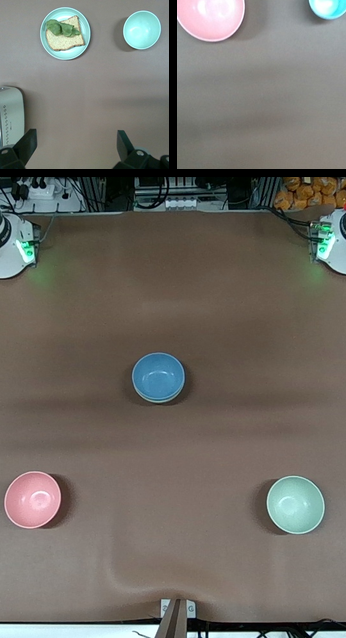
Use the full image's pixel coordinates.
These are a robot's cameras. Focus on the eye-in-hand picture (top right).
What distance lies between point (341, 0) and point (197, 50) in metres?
0.324

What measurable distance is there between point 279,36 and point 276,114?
173 mm

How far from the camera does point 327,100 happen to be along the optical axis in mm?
557

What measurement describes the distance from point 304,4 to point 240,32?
14.8 cm

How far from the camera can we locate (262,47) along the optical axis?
0.562 meters

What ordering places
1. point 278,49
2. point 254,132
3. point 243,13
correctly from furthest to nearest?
point 254,132, point 278,49, point 243,13

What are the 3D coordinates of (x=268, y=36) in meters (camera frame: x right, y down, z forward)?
(0.015, -0.102, 0.555)

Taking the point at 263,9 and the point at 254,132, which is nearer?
the point at 263,9

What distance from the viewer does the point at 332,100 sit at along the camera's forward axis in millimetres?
555

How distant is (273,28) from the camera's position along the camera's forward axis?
1.806 ft

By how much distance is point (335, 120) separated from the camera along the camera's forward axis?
56.1 centimetres

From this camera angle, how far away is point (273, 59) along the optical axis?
1.841ft

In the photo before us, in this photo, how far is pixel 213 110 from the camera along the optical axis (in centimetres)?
60.5

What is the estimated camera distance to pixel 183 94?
61.0cm

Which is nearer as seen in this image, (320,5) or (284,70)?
(320,5)

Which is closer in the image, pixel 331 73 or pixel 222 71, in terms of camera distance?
pixel 331 73

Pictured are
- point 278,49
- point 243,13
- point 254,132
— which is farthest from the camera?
point 254,132

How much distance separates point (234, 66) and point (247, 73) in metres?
0.032

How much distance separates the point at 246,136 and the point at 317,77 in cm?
21.5

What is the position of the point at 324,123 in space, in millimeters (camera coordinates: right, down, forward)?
(146, 90, 567)

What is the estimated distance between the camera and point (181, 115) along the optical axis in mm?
620

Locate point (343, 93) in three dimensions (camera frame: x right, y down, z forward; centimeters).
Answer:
(18.3, 1.8, 54.7)
